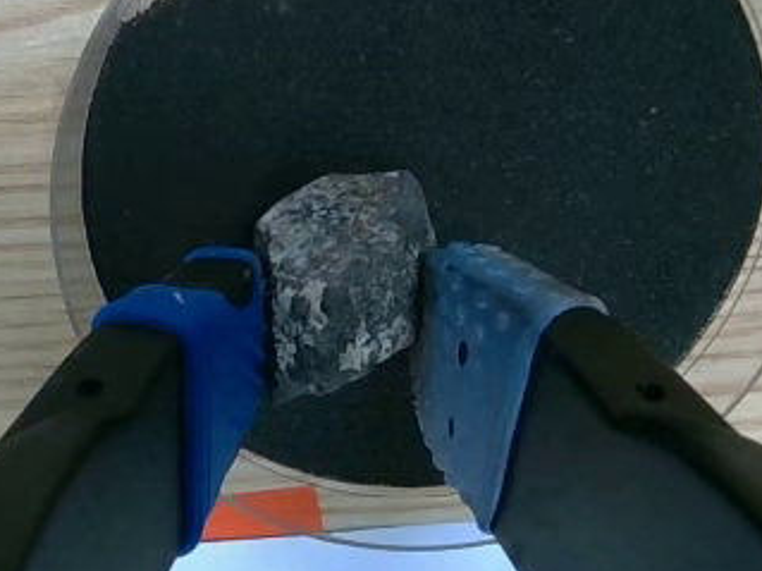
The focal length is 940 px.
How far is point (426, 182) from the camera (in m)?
0.118
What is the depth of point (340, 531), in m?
0.137
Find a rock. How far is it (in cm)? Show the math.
Position in the image: (340, 242)
Edge pixels: (271, 292), (418, 276)
Size in the image = √((418 − 271)² + (292 − 276)²) = 148 px
Real size ≈ 2.2 cm
Depth = focal length × real size ÷ size in the image = 940 × 2.2 ÷ 148 = 14.0 cm
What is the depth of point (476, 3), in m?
0.107
